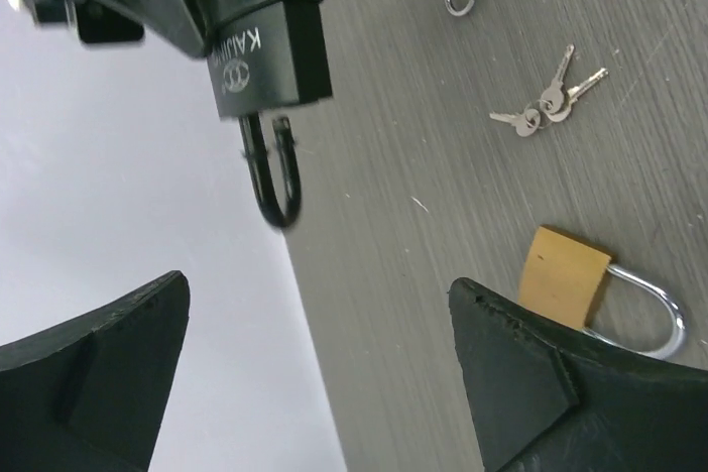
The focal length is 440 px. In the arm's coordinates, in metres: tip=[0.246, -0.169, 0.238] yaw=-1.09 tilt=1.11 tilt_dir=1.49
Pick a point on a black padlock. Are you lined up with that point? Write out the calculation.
Black padlock: at (268, 48)
Spot straight below the gripper: (647, 191)
Error right in the picture ≈ -0.027 m
Error up in the picture ≈ 0.075 m
Picture right, in the arm's axes = (cos(yaw), sin(yaw)) = (cos(-1.09), sin(-1.09)) = (0.462, -0.887)
Picture up, in the arm's axes = (-sin(yaw), cos(yaw)) = (0.887, 0.462)
Move = error right × picture right + error up × picture up = -0.027 × (0.462, -0.887) + 0.075 × (0.887, 0.462) = (0.054, 0.059) m
New position = tip + move = (0.246, -0.169) + (0.054, 0.059) = (0.300, -0.110) m
Length of the move = √(0.054² + 0.059²) = 0.080 m
Lined up (within 0.02 m)? 0.080 ≥ 0.02, so no
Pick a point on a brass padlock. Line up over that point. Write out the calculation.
Brass padlock: at (567, 280)
Spot straight below the gripper: (647, 191)
Error right in the picture ≈ -0.024 m
Error up in the picture ≈ -0.065 m
Picture right, in the arm's axes = (cos(yaw), sin(yaw)) = (cos(-1.09), sin(-1.09)) = (0.462, -0.887)
Picture up, in the arm's axes = (-sin(yaw), cos(yaw)) = (0.887, 0.462)
Move = error right × picture right + error up × picture up = -0.024 × (0.462, -0.887) + (-0.065) × (0.887, 0.462) = (-0.069, -0.009) m
New position = tip + move = (0.246, -0.169) + (-0.069, -0.009) = (0.177, -0.178) m
Length of the move = √((-0.069)² + (-0.009)²) = 0.070 m
Lined up before moving (within 0.02 m)? 0.070 ≥ 0.02, so no
